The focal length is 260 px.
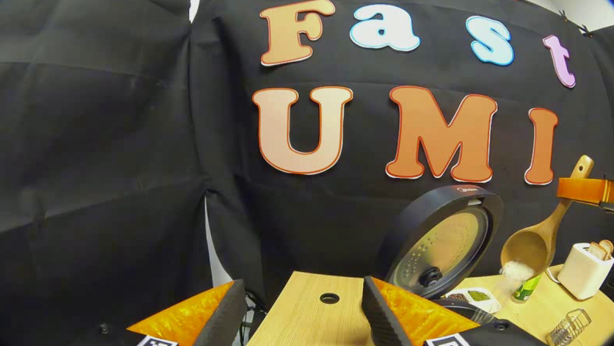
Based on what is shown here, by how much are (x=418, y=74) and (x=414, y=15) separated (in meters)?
0.28

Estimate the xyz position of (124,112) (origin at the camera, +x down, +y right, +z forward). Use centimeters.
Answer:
(-19.7, -51.7, 55.3)

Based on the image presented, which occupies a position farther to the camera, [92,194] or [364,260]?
[364,260]

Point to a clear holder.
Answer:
[566, 326]

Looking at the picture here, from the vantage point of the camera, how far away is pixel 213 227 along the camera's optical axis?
0.97 m

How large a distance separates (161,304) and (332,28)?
1.22 m

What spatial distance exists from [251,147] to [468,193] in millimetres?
750

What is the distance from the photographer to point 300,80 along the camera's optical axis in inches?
29.95

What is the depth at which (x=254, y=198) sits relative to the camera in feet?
3.11

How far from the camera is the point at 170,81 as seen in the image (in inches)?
29.32

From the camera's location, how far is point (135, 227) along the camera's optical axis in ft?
1.90

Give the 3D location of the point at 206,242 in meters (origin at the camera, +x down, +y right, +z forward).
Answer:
(0.339, -0.428, 0.972)

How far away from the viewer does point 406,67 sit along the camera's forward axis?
68.0cm

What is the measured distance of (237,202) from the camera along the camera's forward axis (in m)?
1.00

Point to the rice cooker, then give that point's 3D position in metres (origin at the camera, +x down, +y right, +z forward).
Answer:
[437,251], at (0.138, 0.204, 0.335)

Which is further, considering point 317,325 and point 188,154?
point 188,154

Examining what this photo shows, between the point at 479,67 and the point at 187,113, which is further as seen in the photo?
the point at 187,113

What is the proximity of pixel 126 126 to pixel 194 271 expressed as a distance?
669 mm

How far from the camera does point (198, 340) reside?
0.07 meters
